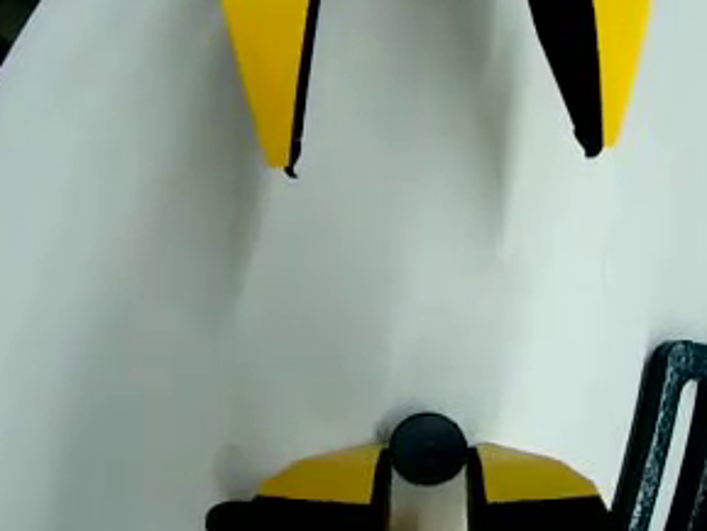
Tell me the distance between point [267, 18] and the black rubber stopper at [424, 449].
(a) 53 mm (b) 99 mm
Answer: (b) 99 mm
Is the camera more than 71 mm away from the black rubber stopper at [424, 449]?
(a) Yes (b) No
Answer: (a) Yes
What's the distance from my viewpoint to point [118, 13]?
(a) 165 mm (b) 87 mm (c) 45 mm
Answer: (a) 165 mm
